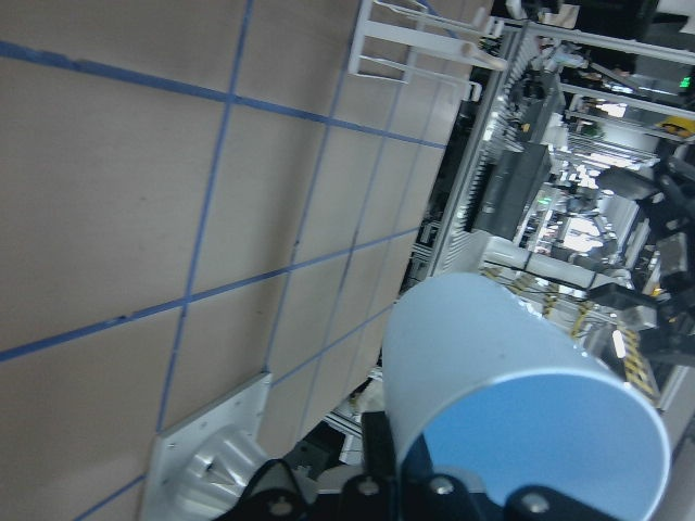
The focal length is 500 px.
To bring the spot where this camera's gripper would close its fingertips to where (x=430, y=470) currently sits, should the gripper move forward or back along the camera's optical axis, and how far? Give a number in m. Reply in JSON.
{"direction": "back", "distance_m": 0.037}

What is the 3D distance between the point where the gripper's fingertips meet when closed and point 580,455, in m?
0.069

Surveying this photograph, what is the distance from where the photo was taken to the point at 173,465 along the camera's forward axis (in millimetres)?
690

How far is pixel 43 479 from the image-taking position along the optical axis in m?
0.498

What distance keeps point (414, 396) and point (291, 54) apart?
0.561 m

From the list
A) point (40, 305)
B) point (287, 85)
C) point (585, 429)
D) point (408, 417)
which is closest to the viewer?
point (408, 417)

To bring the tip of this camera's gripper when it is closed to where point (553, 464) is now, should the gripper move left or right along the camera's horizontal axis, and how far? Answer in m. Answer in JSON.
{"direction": "right", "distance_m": 0.060}

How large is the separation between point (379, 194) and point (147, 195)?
25.24 inches

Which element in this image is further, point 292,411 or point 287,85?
point 292,411

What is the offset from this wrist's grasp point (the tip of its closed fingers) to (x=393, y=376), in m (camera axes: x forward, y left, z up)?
(0.007, -0.002, 0.020)

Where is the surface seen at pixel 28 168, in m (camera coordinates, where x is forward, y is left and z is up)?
(0.374, 0.240, 0.070)

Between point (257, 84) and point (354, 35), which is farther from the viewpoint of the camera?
point (354, 35)

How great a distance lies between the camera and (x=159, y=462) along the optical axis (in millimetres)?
659

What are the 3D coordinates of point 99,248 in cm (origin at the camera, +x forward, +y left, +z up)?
(45.9, 22.9, 1.3)

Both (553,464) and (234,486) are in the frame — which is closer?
(553,464)

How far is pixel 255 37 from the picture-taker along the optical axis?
0.547 metres

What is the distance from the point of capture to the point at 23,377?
43.5cm

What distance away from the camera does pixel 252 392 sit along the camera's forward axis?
0.826m

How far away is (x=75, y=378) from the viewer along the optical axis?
0.489m

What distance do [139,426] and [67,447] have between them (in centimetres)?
10.1

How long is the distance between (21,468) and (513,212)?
6.427 ft

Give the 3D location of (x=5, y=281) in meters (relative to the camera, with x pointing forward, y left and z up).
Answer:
(0.390, 0.268, -0.015)

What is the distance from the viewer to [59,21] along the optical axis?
13.99 inches

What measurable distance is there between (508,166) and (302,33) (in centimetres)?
164.1

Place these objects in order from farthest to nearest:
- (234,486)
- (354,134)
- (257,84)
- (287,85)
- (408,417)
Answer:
(354,134) → (234,486) → (287,85) → (257,84) → (408,417)

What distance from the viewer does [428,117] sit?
3.861 ft

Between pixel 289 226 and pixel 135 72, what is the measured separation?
0.367 m
